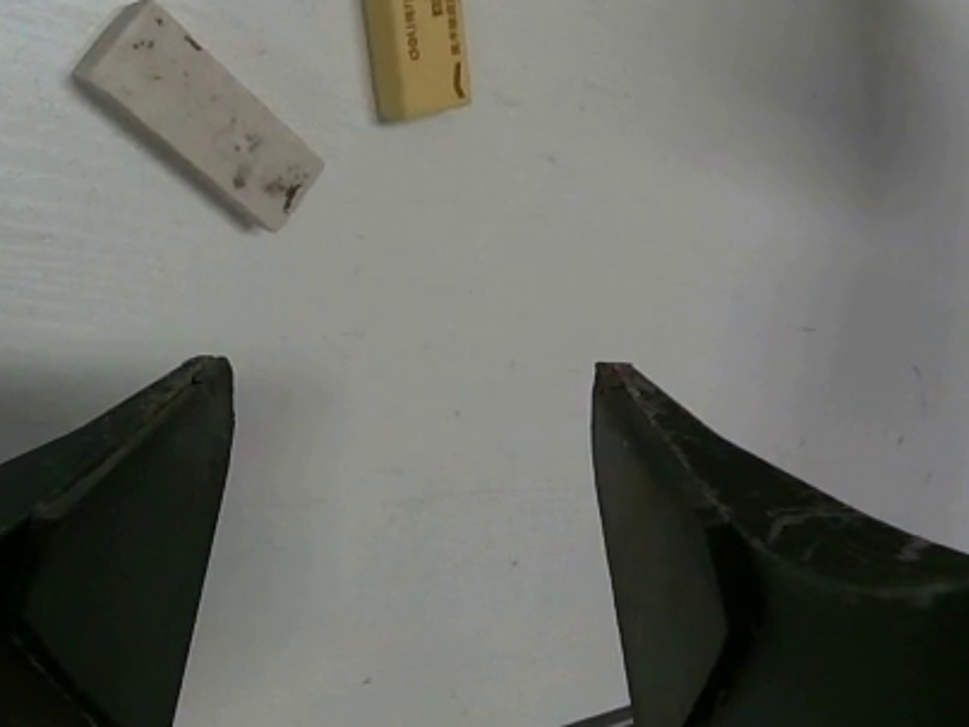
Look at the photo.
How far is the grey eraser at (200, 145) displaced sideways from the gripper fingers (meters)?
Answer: 0.046 m left
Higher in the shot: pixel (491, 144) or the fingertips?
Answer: pixel (491, 144)
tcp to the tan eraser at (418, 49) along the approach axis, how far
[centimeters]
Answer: roughly 10.4 cm
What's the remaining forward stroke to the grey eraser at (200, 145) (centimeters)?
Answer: roughly 6.4 cm
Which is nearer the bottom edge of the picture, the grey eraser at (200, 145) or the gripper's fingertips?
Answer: the gripper's fingertips
